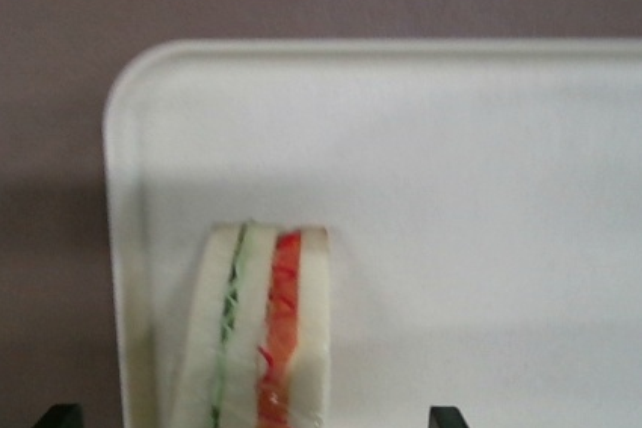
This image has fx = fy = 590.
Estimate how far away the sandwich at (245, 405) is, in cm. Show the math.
Physical size ≈ 5.0 cm
Endpoints: (174, 398), (326, 414)
Apparent size = √((326 − 174)² + (414 − 398)²) = 153 px
Distance from the camera = focal length × physical size / apparent size = 590 × 5.0 / 153 = 19.3 cm
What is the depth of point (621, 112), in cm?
24.3
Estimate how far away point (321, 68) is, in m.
0.235
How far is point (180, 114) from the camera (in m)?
0.236
